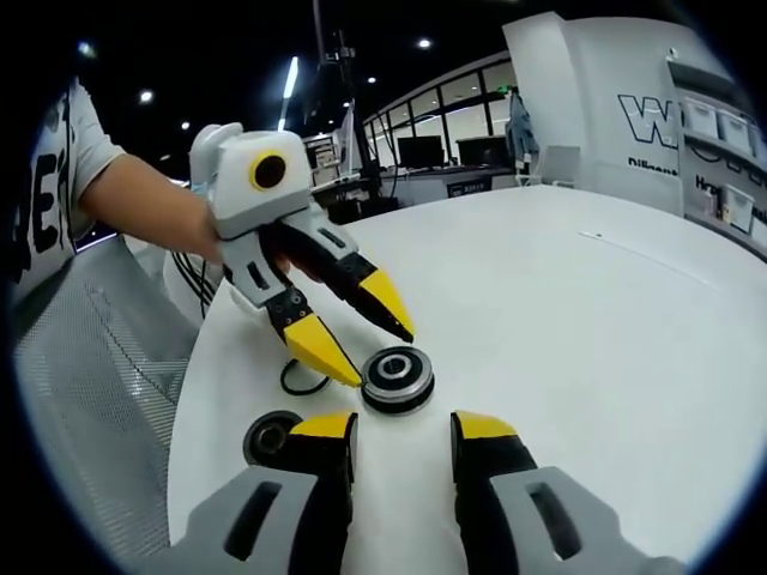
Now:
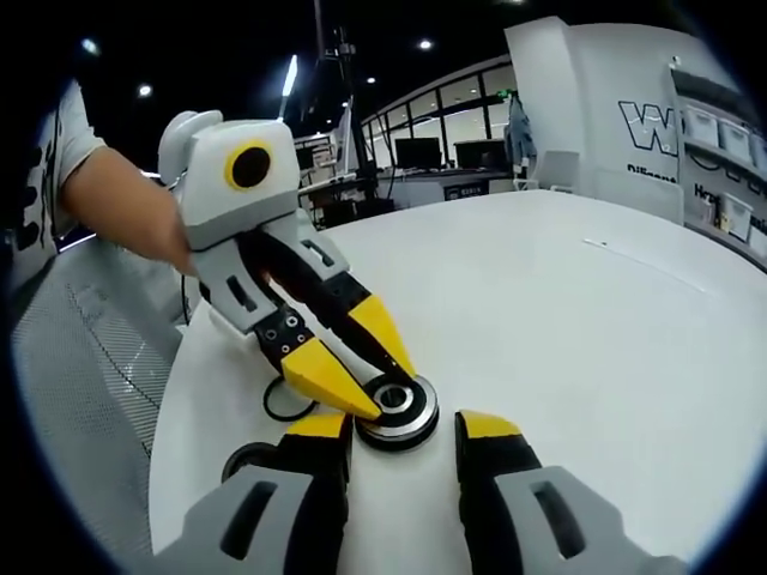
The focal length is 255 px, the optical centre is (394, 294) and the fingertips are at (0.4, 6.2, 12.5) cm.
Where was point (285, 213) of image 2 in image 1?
[300, 209]
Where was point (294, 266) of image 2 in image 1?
[312, 249]
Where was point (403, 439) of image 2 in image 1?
[401, 400]
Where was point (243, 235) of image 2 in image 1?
[264, 227]
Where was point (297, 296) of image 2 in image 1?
[314, 275]
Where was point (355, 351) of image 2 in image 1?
[364, 316]
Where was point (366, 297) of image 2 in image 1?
[373, 271]
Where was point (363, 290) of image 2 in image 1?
[371, 266]
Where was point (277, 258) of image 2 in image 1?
[296, 243]
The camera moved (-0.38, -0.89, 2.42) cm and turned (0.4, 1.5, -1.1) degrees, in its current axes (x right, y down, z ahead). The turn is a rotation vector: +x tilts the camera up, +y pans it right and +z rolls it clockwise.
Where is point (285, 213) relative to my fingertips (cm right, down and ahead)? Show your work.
Match in image 1: (300, 209)
Lens distortion: small
With the camera's turn undone = (300, 209) rotated by (-0.4, -1.5, 1.1) degrees = (294, 208)
Shift in x = 294 - 285 = 9 px, too small to triangulate
Depth by eye: about 15.2 cm
Right of the camera: about -7.2 cm
Down from the camera: about -5.3 cm
Offset = (right, down, depth) - fingertips = (-7.2, -5.3, 15.2) - (0.4, 6.2, 12.5) = (-7.6, -11.5, 2.7) cm
Between the fingers? no
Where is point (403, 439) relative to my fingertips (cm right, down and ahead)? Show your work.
Match in image 1: (401, 400)
Lens distortion: too large to triangulate
Depth by eye: about 10.2 cm
Right of the camera: about 0.4 cm
Down from the camera: about 6.6 cm
Offset = (right, down, depth) - fingertips = (0.4, 6.6, 10.2) - (0.4, 6.2, 12.5) = (0.0, 0.4, -2.3) cm
Between the fingers? yes
